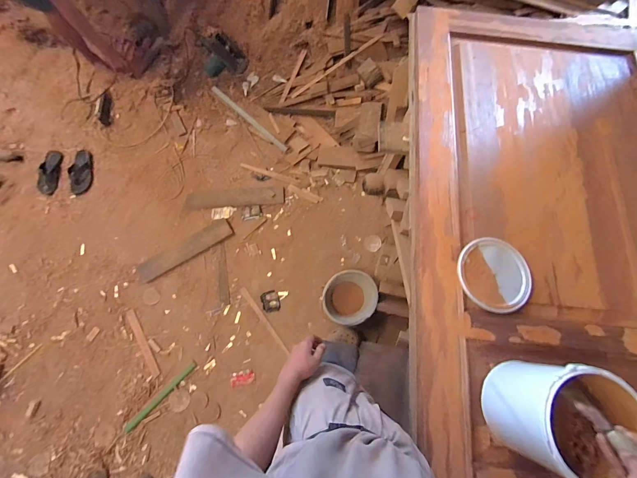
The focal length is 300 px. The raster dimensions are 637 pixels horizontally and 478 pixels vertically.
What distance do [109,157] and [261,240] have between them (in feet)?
3.56

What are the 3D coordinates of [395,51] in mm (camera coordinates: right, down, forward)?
(447, -1082, 1723)

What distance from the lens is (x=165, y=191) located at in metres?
1.77

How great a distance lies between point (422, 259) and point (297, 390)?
41.5 centimetres

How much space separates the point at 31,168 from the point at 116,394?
4.798 feet

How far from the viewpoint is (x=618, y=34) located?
1024mm

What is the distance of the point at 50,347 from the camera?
151.1cm

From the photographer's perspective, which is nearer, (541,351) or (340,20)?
(541,351)

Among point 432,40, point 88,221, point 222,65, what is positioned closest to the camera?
point 432,40

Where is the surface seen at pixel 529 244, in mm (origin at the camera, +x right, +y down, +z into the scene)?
(533, 13, 756)

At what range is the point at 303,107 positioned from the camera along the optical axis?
184.2 centimetres

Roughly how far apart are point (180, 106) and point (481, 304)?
206.4 cm

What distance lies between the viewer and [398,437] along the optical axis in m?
0.50

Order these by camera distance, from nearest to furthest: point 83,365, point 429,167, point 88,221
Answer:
point 429,167 < point 83,365 < point 88,221

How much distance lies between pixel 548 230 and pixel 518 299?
223mm

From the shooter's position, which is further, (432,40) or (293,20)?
(293,20)

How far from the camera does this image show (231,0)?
1.94 m

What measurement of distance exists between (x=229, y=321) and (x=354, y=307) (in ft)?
2.14

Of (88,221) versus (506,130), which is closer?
(506,130)

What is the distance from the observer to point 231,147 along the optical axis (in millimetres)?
1843

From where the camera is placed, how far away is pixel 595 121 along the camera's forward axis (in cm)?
90.1

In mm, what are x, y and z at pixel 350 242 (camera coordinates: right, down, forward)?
(178, 17, 1645)

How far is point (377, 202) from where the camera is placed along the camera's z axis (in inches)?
65.67
